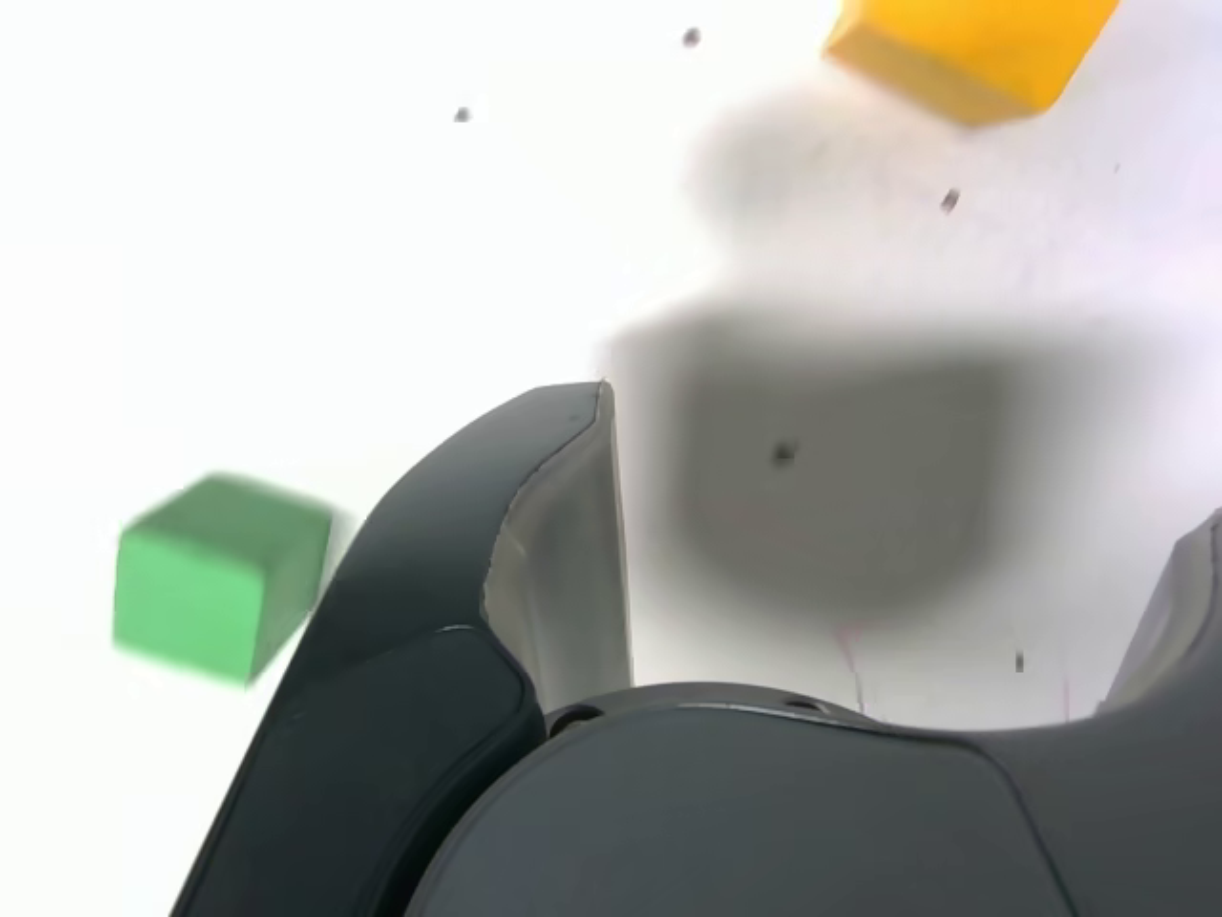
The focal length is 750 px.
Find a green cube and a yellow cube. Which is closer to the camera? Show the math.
Green cube: pixel (218, 574), depth: about 19.1 cm
Yellow cube: pixel (986, 62), depth: about 13.4 cm
Comparison: 13.4 < 19.1
Closer: yellow cube
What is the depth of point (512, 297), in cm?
19.7
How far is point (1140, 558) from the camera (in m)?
0.207
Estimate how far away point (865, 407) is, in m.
0.199
